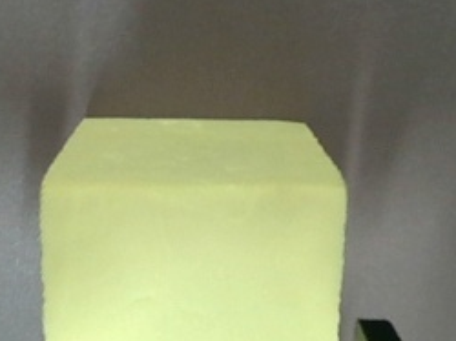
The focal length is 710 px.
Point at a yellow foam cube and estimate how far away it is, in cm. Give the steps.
Location: (194, 230)
Opposite edges: (44, 279), (340, 279)
Size in pixels = 340 - 44 = 296 px
True size ≈ 6.2 cm
Depth = focal length * true size / size in pixels = 710 * 6.2 / 296 = 14.9 cm
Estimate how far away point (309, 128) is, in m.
0.201
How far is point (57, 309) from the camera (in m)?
0.148
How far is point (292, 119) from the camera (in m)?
0.200
